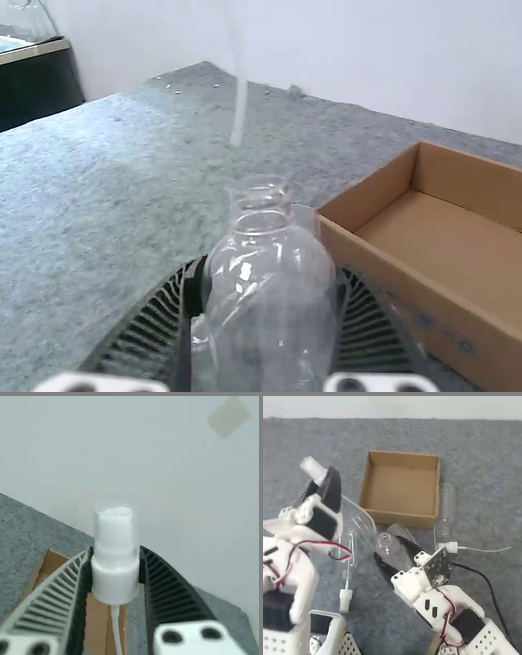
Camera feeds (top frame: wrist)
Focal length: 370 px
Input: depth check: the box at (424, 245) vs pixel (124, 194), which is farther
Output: pixel (124, 194)
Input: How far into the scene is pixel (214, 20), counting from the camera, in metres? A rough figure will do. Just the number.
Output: 0.75
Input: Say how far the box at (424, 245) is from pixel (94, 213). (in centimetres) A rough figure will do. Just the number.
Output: 34
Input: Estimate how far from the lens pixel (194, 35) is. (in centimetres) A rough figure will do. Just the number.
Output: 81
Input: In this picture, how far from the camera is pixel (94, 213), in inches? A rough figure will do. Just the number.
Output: 16
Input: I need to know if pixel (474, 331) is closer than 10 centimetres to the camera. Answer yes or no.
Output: no
